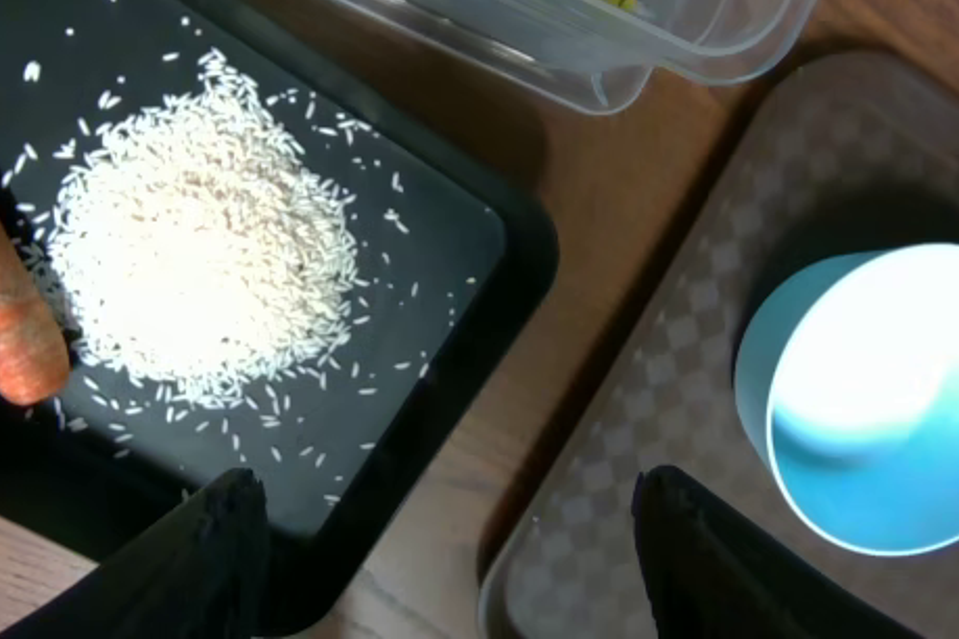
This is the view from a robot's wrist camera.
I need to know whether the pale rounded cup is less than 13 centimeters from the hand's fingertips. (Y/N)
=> N
